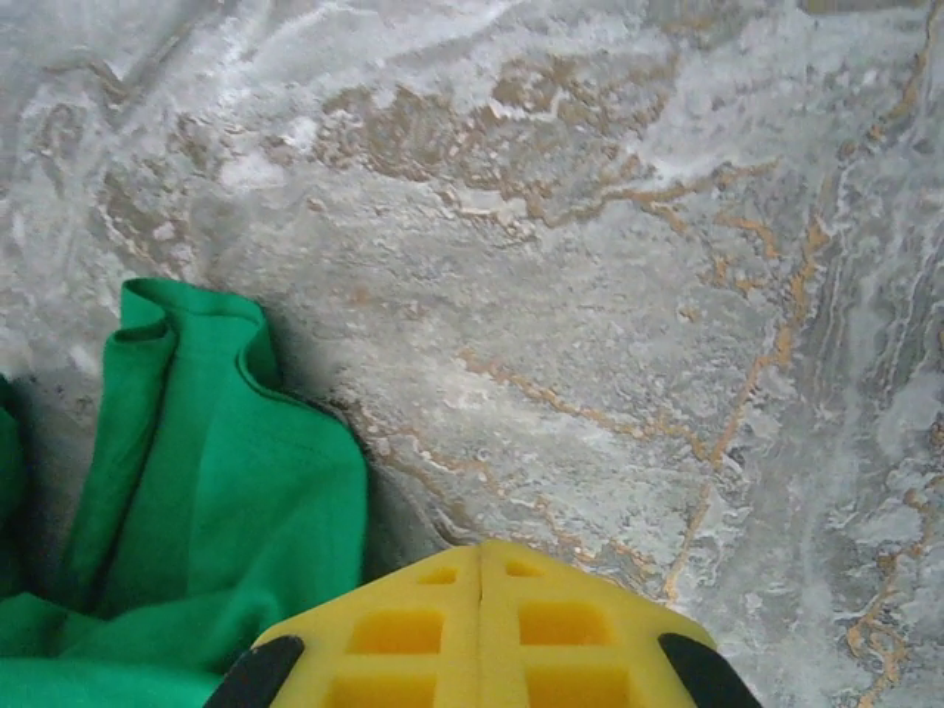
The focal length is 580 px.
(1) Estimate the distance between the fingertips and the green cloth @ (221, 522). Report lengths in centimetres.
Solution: 14.6
